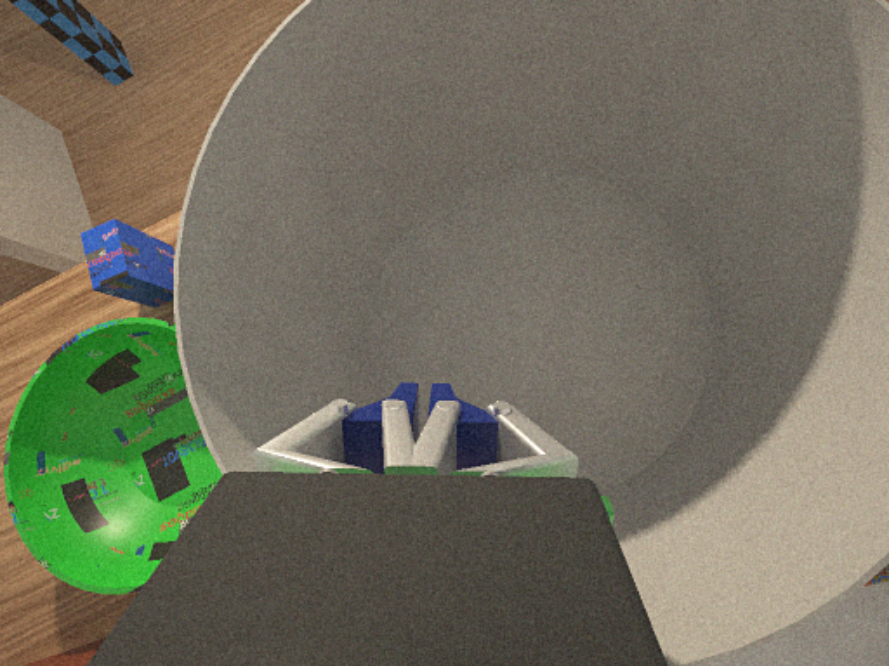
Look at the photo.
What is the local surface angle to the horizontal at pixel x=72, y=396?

59°

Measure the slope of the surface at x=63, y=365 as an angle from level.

80°

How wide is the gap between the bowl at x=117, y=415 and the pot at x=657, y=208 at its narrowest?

4.9 cm

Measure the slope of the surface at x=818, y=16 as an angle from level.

90°

